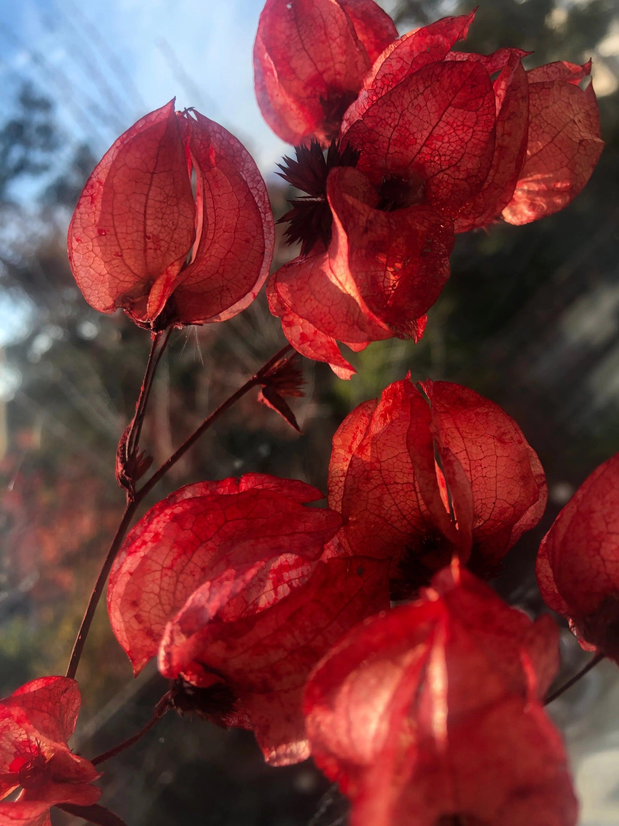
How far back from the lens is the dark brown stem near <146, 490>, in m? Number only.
0.121
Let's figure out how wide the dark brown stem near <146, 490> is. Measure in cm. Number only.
0.2
